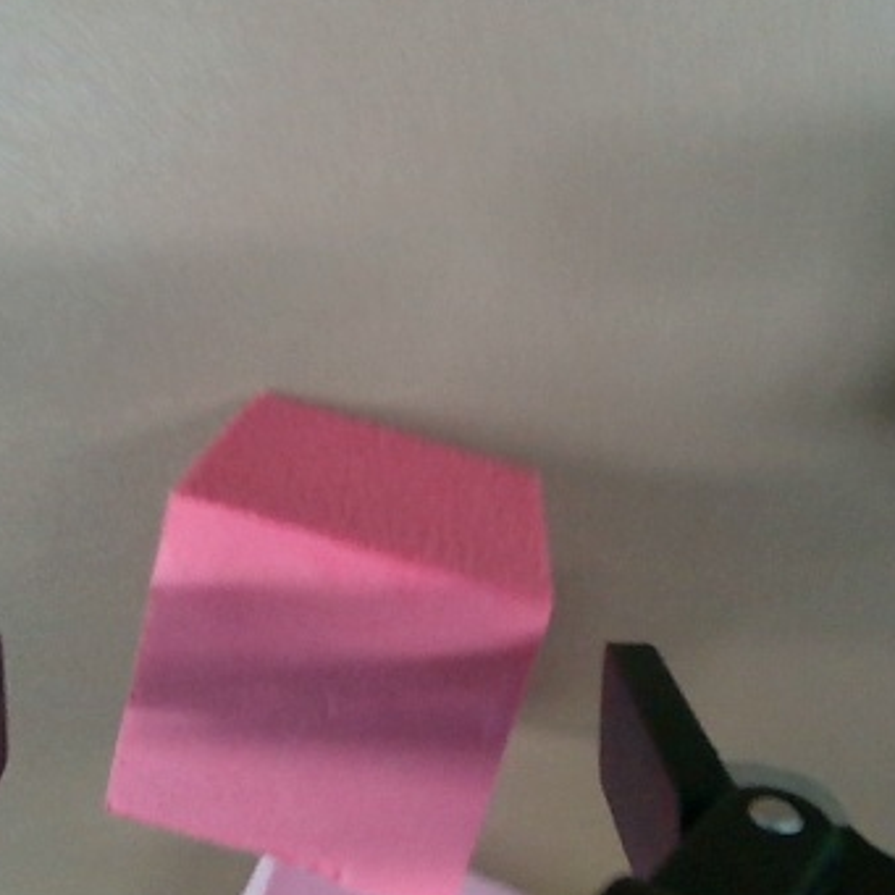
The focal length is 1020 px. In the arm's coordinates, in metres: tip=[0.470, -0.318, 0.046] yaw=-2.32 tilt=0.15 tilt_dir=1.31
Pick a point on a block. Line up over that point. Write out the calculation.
Block: pixel (350, 586)
Where the gripper would land: (303, 694)
Offset right in the picture ~ 0.010 m
Offset up in the picture ~ 0.024 m
Picture right, in the arm's axes = (cos(yaw), sin(yaw)) = (cos(-2.32), sin(-2.32)) = (-0.681, -0.732)
Picture up, in the arm's axes = (-sin(yaw), cos(yaw)) = (0.732, -0.681)
Move = offset right * picture right + offset up * picture up = 0.010 * (-0.681, -0.732) + 0.024 * (0.732, -0.681) = (0.011, -0.024) m
New position = tip + move = (0.470, -0.318) + (0.011, -0.024) = (0.481, -0.342) m
Length of the move = sqrt(0.011**2 + (-0.024)**2) = 0.026 m
Lined up already (within 0.02 m)? 0.026 >= 0.02, so no
